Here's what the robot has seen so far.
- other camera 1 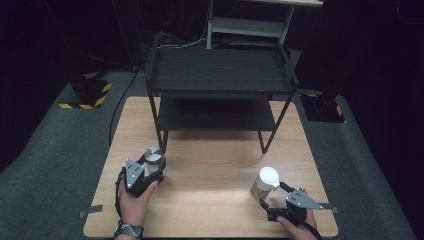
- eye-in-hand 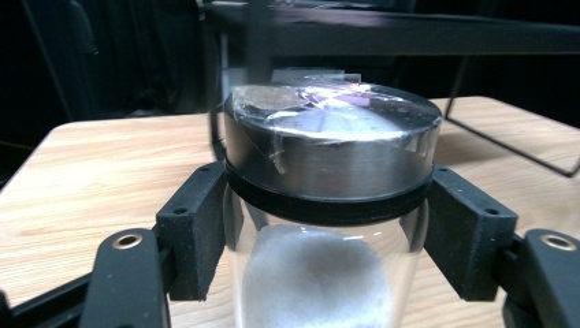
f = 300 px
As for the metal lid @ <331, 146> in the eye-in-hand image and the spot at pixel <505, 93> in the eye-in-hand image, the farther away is the spot at pixel <505, 93> in the eye-in-hand image.
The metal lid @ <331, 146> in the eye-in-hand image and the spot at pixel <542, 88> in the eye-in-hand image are 1.369m apart.
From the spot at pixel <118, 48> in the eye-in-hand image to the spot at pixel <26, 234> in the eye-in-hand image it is 1.775m.
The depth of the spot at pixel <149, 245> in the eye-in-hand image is 0.064m.
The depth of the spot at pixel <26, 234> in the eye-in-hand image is 0.222m.
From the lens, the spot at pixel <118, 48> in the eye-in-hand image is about 1.658m away.
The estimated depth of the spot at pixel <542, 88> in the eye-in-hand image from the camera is 1.059m.
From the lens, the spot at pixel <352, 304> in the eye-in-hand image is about 0.072m away.
